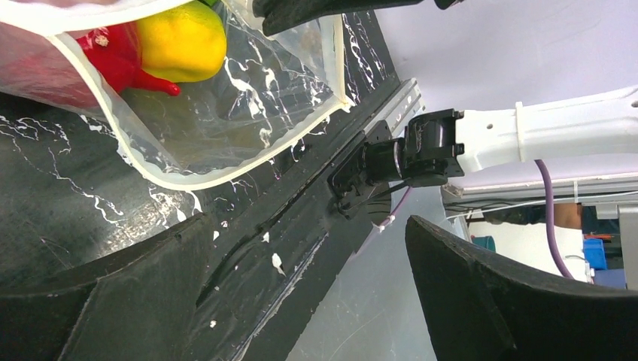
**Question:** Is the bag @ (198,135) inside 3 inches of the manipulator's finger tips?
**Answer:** No.

